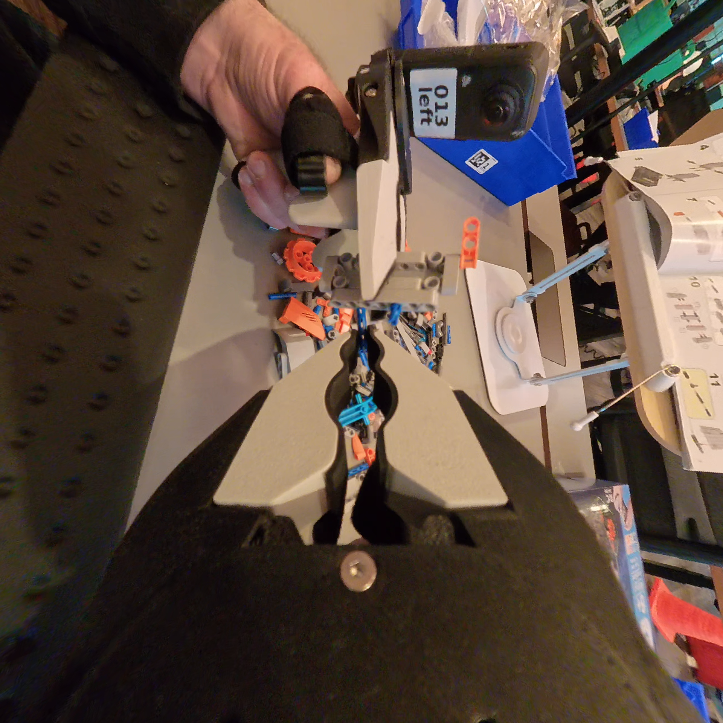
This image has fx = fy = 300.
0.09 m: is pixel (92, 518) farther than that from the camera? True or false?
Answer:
true
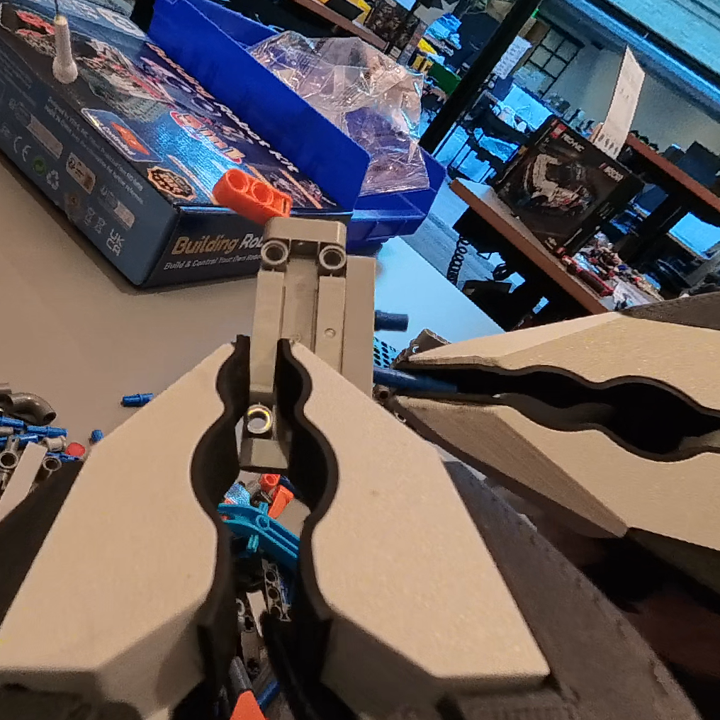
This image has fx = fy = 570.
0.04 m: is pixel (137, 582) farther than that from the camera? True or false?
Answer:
true
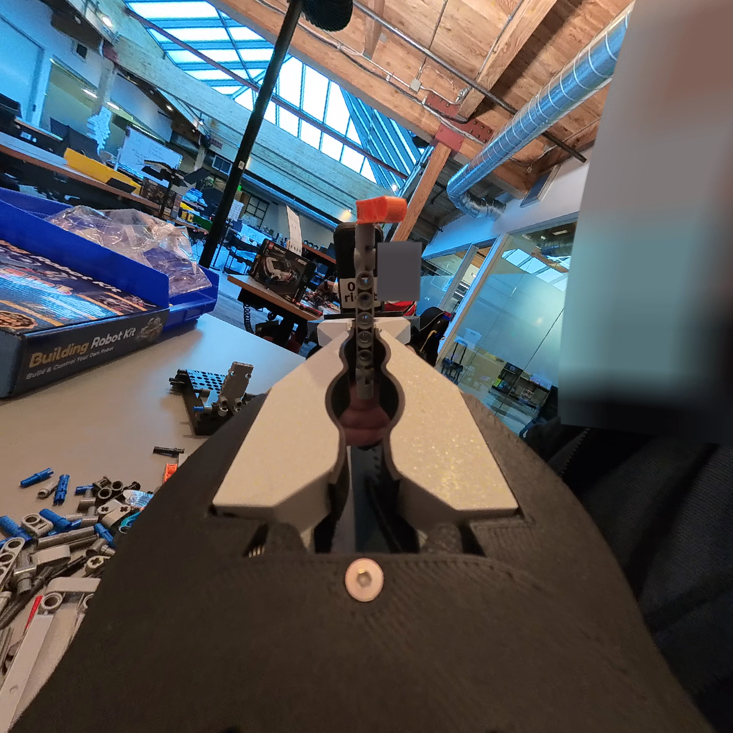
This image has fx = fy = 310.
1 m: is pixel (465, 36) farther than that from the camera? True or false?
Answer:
true
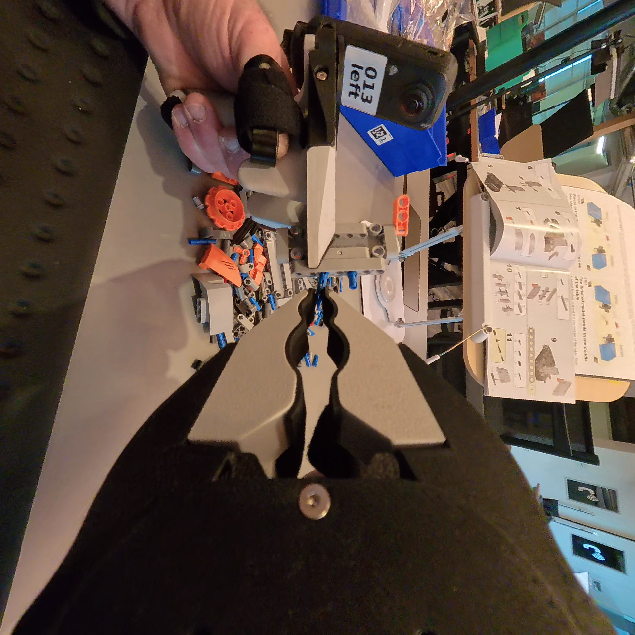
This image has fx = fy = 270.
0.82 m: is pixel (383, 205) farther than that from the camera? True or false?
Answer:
false
